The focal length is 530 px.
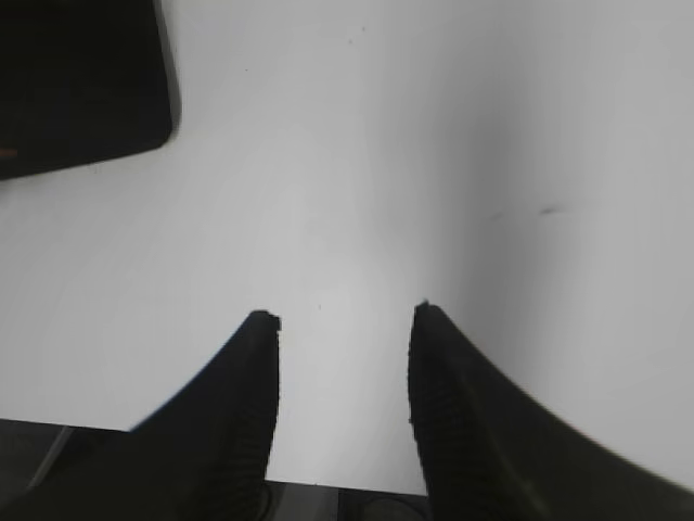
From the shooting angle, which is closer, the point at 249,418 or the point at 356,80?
the point at 249,418

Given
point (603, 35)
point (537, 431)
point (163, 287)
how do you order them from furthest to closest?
point (163, 287) > point (603, 35) > point (537, 431)

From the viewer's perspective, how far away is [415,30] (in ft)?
0.999

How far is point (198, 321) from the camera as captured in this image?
1.113 ft

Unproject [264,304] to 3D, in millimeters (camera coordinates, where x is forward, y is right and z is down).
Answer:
(334, -54, 40)

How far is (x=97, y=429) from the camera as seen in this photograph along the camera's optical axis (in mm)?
357

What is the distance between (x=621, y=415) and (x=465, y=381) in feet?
0.936

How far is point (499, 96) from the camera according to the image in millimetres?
305

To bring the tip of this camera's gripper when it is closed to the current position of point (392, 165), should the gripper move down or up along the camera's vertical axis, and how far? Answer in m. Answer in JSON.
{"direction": "up", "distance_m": 0.070}

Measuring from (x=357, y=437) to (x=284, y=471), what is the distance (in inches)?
2.09

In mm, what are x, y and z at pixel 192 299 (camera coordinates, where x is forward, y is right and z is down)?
(338, -99, 37)

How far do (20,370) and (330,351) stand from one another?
0.687 feet

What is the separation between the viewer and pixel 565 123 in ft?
0.995

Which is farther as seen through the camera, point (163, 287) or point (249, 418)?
point (163, 287)

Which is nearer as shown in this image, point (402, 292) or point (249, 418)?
point (249, 418)

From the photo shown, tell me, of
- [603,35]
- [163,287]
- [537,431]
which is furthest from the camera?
[163,287]

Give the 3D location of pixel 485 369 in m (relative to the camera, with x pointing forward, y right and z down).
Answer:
(0.091, 0.023, 0.022)

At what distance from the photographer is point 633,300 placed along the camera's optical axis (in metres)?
0.311

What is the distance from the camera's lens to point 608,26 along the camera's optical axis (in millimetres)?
294

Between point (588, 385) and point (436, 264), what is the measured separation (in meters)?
0.115

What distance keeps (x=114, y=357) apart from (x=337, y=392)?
0.147m

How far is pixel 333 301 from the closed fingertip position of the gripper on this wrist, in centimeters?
20.8

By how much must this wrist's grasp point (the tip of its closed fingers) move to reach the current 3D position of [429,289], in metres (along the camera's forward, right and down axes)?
(0.201, 0.050, 0.004)

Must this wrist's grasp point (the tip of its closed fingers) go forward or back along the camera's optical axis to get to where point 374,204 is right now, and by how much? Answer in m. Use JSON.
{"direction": "forward", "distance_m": 0.198}

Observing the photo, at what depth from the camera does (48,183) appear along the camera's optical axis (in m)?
0.338

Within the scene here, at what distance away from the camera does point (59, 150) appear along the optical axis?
0.963 ft

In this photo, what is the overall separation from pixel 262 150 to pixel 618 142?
0.205 metres
